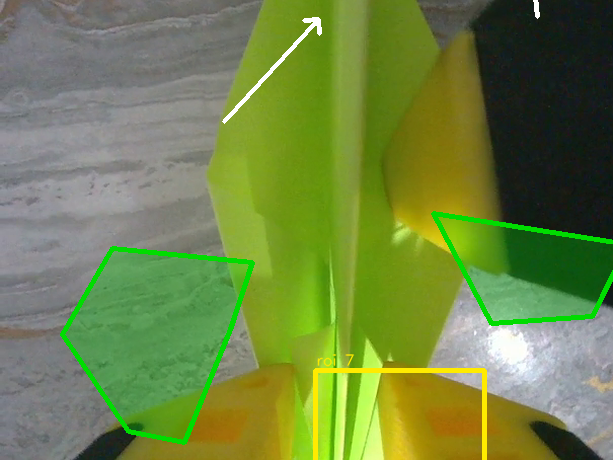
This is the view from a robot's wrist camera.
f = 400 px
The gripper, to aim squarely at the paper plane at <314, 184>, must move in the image up.
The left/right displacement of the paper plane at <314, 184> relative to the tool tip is 0.4 cm left.
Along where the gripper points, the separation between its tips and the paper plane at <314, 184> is 1.1 cm.
